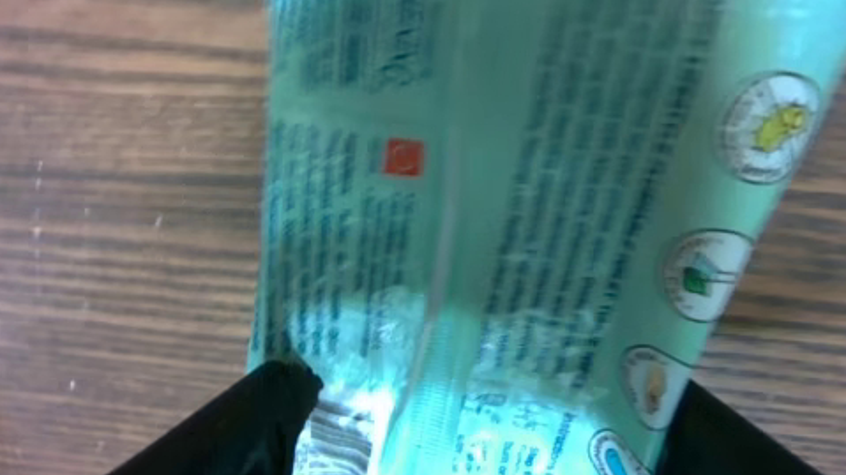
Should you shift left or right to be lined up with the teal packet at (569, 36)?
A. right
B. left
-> A
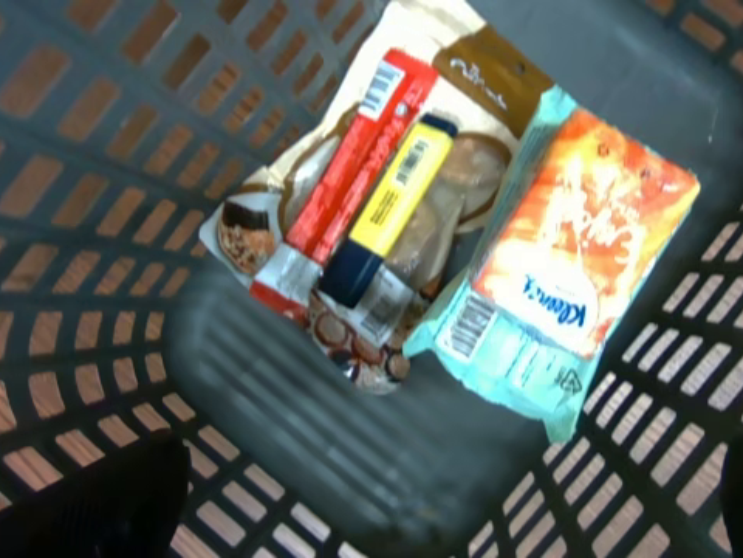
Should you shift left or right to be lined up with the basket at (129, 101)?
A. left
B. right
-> A
